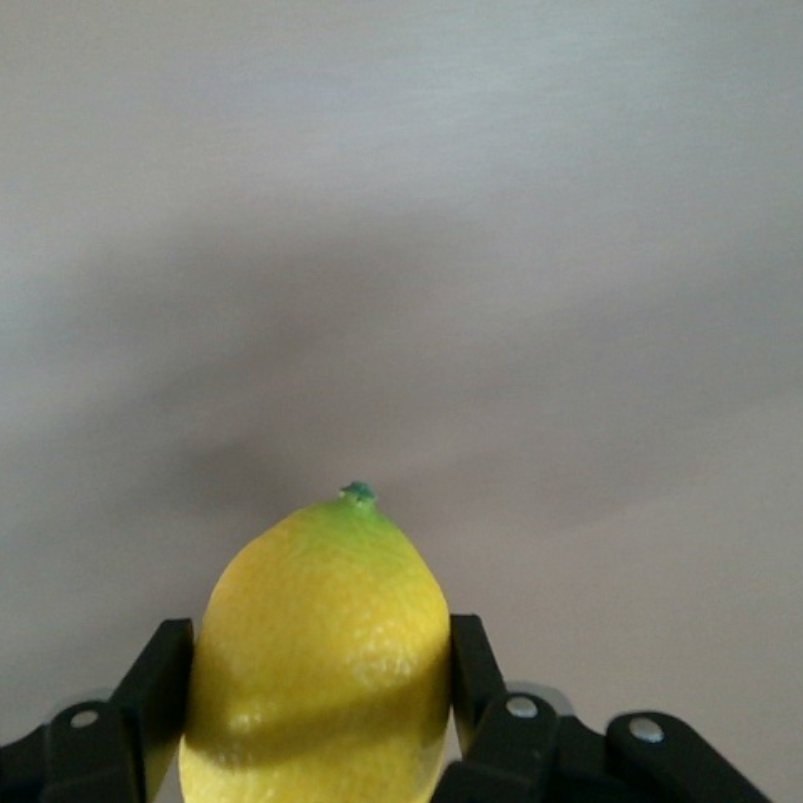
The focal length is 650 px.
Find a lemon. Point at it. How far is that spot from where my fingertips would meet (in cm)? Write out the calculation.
Where the fingertips would meet: pixel (321, 639), depth ≈ 16.4 cm
Lemon: pixel (320, 681), depth ≈ 12.4 cm
Ahead = object depth - fingertip depth = 12.4 - 16.4 = -4.0 cm
Right of the fingertips ≈ 0.2 cm
Down from the fingertips ≈ -0.6 cm
Straight-line distance = √(ahead² + right² + down²) = √((-4.0)² + 0.2² + (-0.6)²) = 4.0 cm
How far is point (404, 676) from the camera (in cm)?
12.9
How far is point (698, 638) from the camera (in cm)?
29.6
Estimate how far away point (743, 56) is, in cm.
22.0
